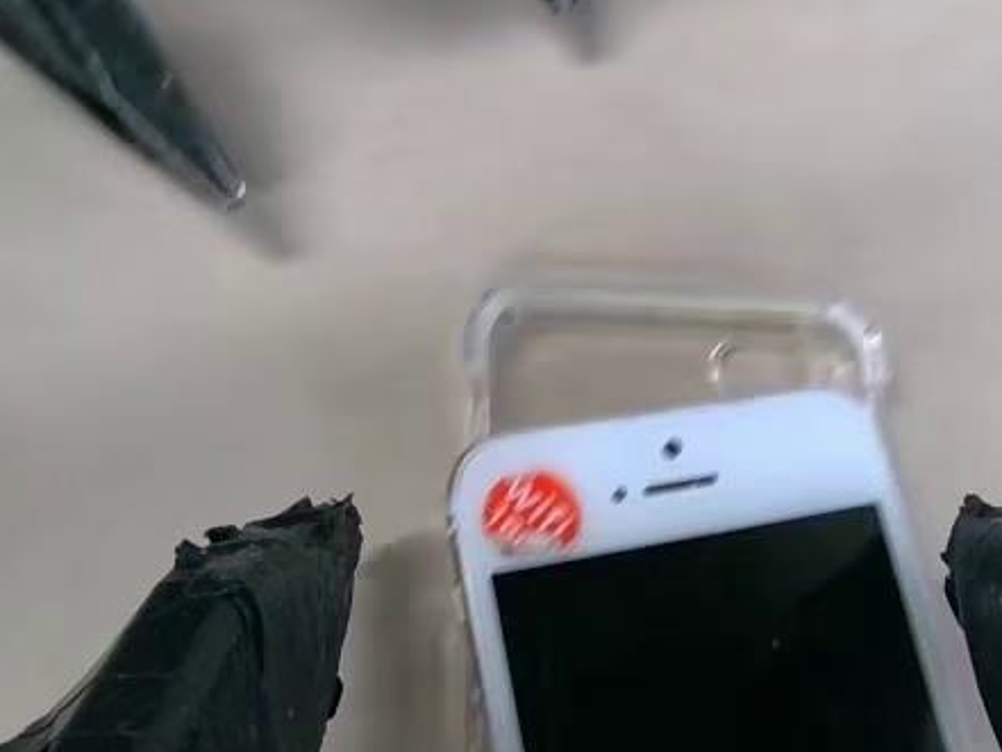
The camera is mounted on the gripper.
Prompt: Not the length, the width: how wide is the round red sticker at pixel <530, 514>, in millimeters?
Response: Probably around 11 millimeters.

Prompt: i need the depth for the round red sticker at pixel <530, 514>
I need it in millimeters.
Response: Its depth is about 105 millimeters.

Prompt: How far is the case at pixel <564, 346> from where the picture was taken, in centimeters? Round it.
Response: It's roughly 13 centimeters from the lens.

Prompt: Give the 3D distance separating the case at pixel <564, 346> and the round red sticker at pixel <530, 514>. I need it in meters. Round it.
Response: Estimated: 0.03 meters.

